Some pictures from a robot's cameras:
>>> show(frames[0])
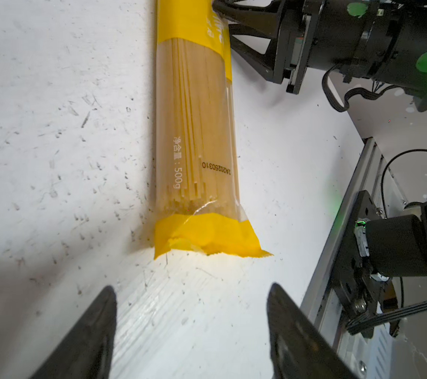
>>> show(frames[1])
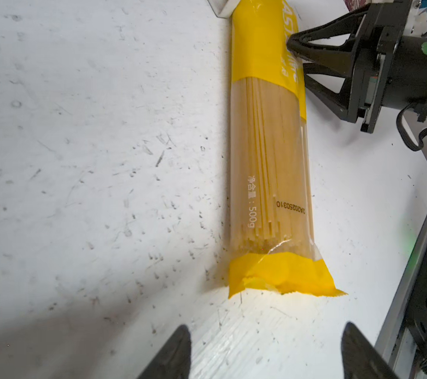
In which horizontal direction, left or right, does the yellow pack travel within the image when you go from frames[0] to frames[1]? Right.
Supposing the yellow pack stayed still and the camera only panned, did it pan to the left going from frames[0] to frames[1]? Yes.
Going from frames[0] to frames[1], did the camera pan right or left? Left.
